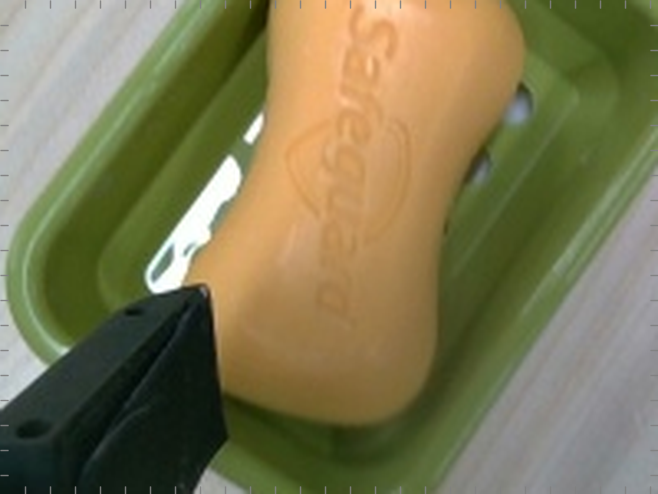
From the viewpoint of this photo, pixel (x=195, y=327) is 0.09 m away.
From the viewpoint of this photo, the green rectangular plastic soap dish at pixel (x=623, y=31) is 0.15 m away.
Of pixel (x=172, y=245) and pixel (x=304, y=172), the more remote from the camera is pixel (x=172, y=245).
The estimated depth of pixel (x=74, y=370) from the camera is 0.08 m.
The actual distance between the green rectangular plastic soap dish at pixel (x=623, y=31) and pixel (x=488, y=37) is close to 0.04 m.
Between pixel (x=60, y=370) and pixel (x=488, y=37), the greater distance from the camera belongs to pixel (x=488, y=37).
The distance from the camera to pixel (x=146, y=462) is 0.08 m.
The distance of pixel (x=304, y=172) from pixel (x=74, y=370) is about 0.06 m.
